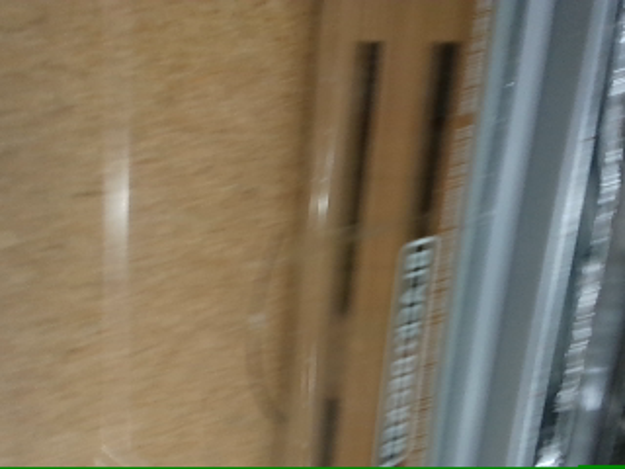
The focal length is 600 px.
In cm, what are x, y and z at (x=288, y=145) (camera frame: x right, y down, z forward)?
(-1.1, -2.8, 19.1)

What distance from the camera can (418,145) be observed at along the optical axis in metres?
0.178

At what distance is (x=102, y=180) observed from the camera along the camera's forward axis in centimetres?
13.9

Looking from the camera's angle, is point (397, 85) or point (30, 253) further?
point (397, 85)

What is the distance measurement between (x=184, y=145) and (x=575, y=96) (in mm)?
103

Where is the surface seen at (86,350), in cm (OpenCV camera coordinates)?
(-5.7, 2.9, 14.6)

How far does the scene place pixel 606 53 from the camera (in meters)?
0.155

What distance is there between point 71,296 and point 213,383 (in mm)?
64

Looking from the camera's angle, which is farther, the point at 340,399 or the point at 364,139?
the point at 340,399

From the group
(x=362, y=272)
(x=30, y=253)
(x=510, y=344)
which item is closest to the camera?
(x=30, y=253)

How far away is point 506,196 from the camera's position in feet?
0.540

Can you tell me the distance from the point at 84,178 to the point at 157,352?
5.5cm

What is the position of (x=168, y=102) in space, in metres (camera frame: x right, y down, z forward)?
(-0.038, -0.032, 0.149)

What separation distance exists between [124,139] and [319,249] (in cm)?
8.4

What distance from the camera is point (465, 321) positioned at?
0.176m

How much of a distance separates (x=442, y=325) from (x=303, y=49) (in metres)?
0.095

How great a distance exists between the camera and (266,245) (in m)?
0.194

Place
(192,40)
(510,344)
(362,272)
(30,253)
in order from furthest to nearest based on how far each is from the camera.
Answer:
(362,272)
(510,344)
(192,40)
(30,253)

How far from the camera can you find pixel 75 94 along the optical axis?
0.129m

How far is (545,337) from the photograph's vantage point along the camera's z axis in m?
0.174

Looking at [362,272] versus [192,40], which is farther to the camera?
[362,272]

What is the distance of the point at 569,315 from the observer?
0.572 ft

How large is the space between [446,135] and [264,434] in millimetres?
124
